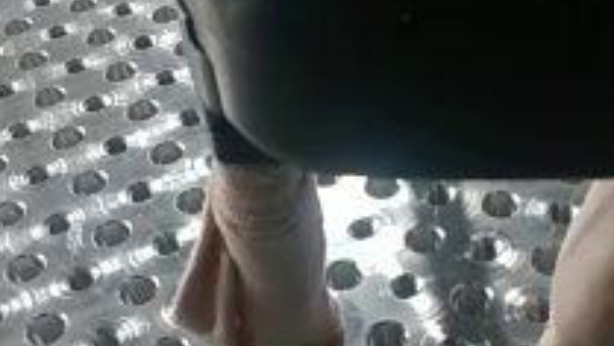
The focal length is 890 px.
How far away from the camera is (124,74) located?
0.26 metres

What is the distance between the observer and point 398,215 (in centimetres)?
20.3

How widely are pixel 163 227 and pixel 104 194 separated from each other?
2.1 cm

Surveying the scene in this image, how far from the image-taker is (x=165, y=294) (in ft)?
0.64

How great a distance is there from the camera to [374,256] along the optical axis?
0.19 metres

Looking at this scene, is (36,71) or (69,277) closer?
(69,277)

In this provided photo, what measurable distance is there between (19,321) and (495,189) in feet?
0.36

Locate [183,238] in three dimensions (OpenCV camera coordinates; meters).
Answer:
(-0.028, 0.015, 0.207)

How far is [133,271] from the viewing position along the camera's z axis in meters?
0.20

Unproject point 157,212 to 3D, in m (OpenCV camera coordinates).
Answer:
(-0.035, 0.010, 0.215)

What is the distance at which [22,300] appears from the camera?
20.1 cm

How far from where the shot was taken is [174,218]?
21.2cm

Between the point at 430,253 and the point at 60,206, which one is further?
the point at 60,206

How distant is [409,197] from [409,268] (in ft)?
0.07

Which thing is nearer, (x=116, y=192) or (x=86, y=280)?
(x=86, y=280)

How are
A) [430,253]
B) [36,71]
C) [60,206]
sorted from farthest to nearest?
[36,71]
[60,206]
[430,253]

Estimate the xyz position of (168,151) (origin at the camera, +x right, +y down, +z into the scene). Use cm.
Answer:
(-3.4, -0.5, 23.1)

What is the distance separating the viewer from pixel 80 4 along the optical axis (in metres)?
0.29

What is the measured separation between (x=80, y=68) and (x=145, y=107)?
29mm

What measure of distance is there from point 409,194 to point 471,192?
1.4 cm

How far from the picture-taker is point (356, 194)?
0.21 m

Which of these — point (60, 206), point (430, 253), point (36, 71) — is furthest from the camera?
point (36, 71)

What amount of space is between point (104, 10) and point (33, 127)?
55 mm
